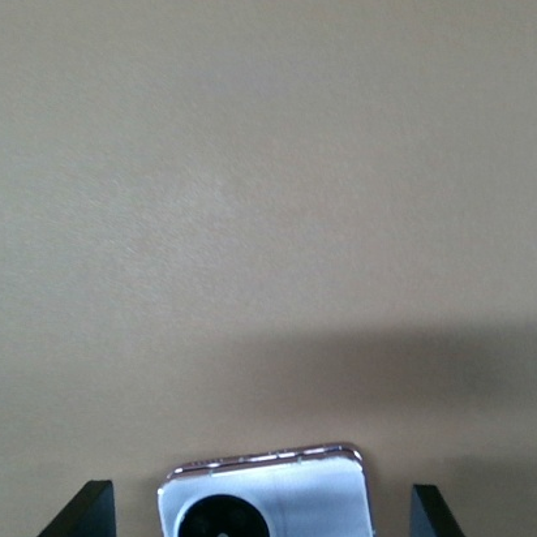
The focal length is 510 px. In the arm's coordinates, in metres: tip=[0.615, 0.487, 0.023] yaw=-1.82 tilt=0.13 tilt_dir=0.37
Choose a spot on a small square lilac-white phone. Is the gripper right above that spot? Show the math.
Small square lilac-white phone: pixel (271, 533)
Where the gripper would land: (271, 485)
Error right in the image: about 0.000 m
Error up in the image: about -0.017 m
Image right, in the arm's axes = (cos(yaw), sin(yaw)) = (cos(-1.82), sin(-1.82)) = (-0.247, -0.969)
Image up, in the arm's axes = (-sin(yaw), cos(yaw)) = (0.969, -0.247)
Move = error right * image right + error up * image up = 0.000 * (-0.247, -0.969) + (-0.017) * (0.969, -0.247) = (-0.016, 0.004) m
New position = tip + move = (0.615, 0.487) + (-0.016, 0.004) = (0.599, 0.491) m
Length of the move = sqrt((-0.016)^2 + 0.004^2) = 0.016 m
Lined up (within 0.02 m)? 0.016 < 0.02, so yes
